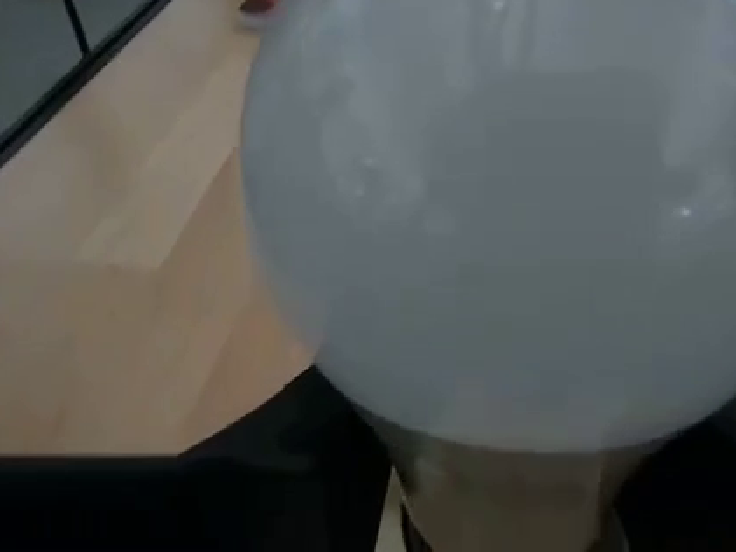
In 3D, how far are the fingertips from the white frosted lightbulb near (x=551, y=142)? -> Roughly 2.5 inches.
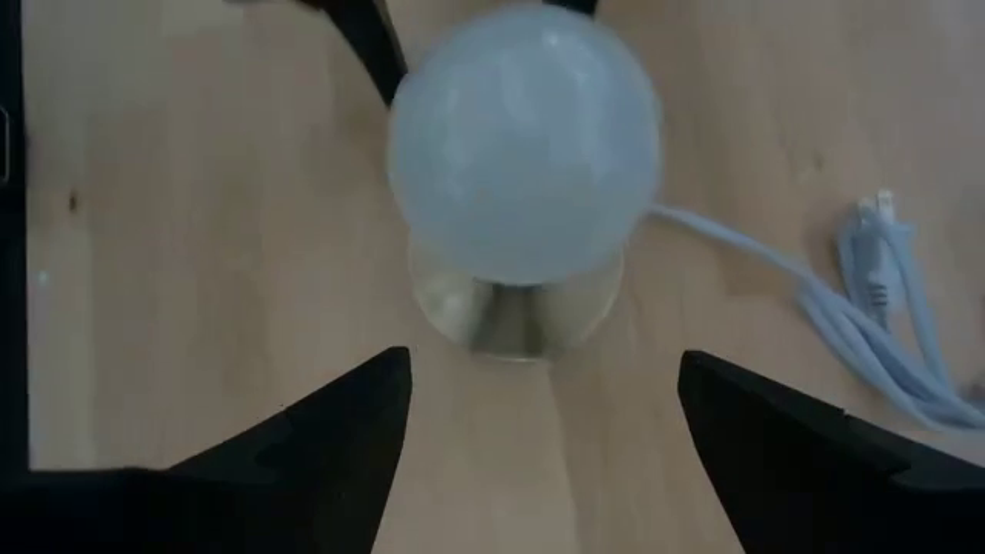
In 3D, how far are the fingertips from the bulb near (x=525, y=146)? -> Roughly 1.8 inches.
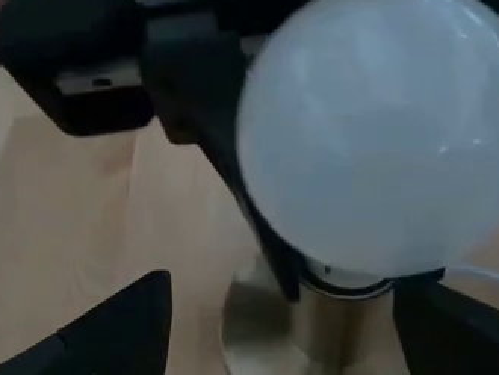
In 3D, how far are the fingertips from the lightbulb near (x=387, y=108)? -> Roughly 1.8 inches.
